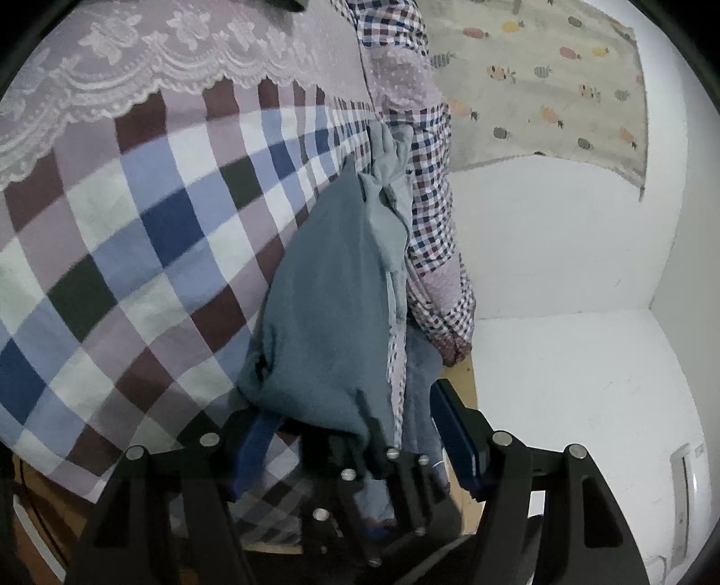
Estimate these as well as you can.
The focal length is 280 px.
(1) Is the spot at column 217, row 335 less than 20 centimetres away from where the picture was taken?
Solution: yep
